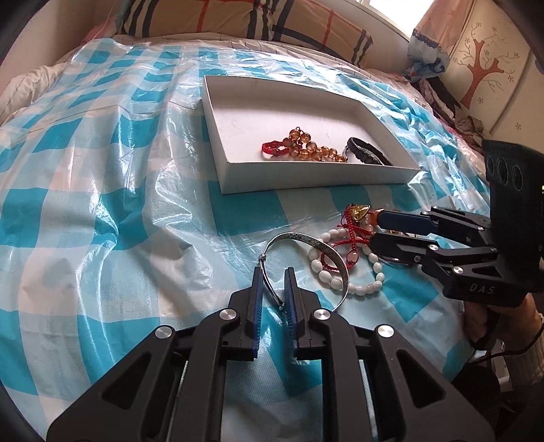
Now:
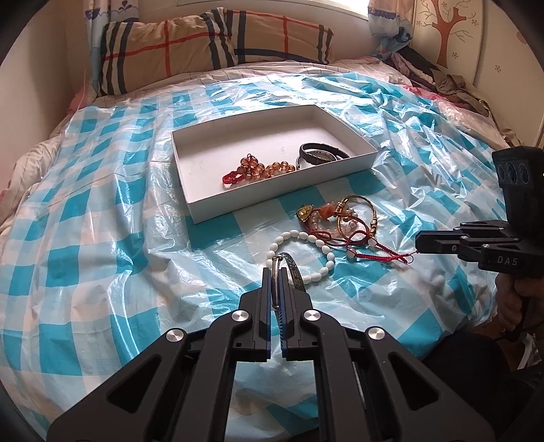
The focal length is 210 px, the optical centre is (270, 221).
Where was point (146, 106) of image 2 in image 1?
[168, 53]
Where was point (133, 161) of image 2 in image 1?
[144, 99]
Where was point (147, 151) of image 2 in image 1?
[163, 92]
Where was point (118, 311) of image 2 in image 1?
[90, 309]
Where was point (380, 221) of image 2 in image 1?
hidden
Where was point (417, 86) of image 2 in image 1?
[437, 116]
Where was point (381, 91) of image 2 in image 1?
[409, 110]
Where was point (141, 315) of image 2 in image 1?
[129, 325]
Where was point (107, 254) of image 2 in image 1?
[83, 210]
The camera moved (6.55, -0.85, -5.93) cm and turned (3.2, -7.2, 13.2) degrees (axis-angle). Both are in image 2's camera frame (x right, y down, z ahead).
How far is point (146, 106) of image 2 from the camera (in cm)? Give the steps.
Same point in image 1: (168, 53)
Lens distortion: too large to triangulate
Depth by eye ≈ 52.0 cm
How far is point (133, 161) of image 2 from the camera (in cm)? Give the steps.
Same point in image 1: (144, 99)
Lens distortion: too large to triangulate
Depth by eye ≈ 31.1 cm
